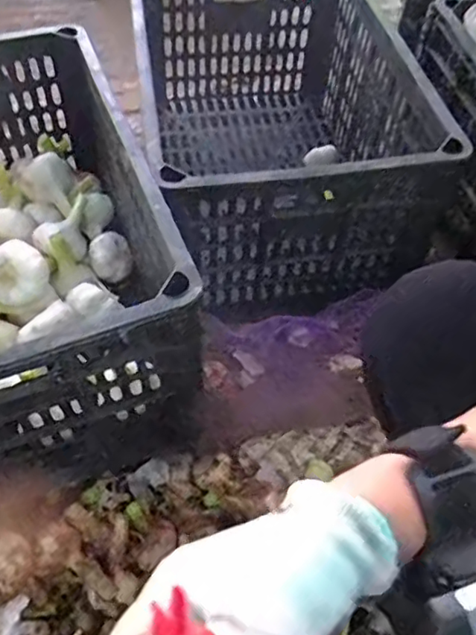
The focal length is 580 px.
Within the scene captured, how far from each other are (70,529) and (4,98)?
20.06 inches

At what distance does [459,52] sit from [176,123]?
0.424 metres

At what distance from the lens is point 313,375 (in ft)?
2.373

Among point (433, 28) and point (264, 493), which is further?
point (433, 28)

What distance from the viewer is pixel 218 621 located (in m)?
0.227

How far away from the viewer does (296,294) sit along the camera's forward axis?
0.713 metres

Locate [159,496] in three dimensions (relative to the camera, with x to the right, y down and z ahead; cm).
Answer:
(-8.6, 19.6, 65.0)

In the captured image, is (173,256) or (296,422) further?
(296,422)

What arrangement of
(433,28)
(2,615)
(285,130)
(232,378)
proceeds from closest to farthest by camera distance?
(2,615)
(232,378)
(433,28)
(285,130)

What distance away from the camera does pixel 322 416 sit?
0.729 metres

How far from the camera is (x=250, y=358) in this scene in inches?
27.03

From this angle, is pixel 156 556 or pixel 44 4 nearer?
pixel 156 556

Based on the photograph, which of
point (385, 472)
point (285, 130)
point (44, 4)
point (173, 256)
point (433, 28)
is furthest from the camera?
point (44, 4)

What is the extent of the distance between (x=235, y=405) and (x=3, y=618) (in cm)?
31.0

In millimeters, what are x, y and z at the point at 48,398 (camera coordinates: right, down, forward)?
(-152, 65, 467)

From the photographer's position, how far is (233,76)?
37.24 inches

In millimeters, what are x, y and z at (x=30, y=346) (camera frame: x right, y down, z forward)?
(-139, 20, 388)

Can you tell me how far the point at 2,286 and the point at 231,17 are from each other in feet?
1.801

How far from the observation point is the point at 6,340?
594 mm

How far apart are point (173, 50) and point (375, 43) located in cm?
31.7

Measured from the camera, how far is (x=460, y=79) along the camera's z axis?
2.375ft

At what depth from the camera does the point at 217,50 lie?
0.899 meters

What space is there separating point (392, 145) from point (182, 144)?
327mm
